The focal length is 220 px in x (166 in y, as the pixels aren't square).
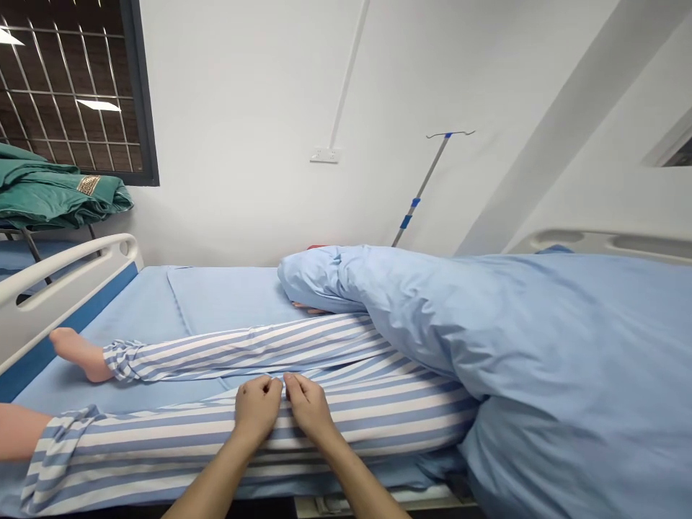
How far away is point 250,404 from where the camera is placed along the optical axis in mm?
305

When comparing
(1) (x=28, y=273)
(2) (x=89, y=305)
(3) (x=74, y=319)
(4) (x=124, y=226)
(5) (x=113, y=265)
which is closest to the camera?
(1) (x=28, y=273)

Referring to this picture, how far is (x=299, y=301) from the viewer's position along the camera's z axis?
0.82 meters

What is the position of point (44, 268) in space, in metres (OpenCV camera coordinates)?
(-0.647, 0.028, 0.278)

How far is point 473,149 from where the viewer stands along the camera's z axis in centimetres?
143.6

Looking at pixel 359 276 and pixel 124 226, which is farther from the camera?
pixel 124 226

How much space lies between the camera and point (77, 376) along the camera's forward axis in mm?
301

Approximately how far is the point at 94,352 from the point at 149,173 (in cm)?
123.1

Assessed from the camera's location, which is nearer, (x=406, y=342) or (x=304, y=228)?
(x=406, y=342)

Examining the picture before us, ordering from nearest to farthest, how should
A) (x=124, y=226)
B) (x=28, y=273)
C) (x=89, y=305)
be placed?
(x=28, y=273), (x=89, y=305), (x=124, y=226)

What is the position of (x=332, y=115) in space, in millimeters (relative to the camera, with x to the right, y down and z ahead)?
(-71, -991, 1250)

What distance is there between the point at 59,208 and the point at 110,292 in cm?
54.2

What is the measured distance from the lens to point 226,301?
2.399 ft

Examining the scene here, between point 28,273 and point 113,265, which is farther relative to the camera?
point 113,265

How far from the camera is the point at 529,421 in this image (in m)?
0.38

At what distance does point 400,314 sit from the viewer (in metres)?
0.54

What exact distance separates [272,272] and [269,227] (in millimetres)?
474

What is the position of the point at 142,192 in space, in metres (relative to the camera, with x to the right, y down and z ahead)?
(-1.129, -0.537, 0.970)

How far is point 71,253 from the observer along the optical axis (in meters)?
0.36

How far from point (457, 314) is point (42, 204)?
1.28 meters

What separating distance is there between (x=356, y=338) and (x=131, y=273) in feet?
2.91

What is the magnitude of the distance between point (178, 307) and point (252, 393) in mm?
505

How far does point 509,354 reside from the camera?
1.369 ft
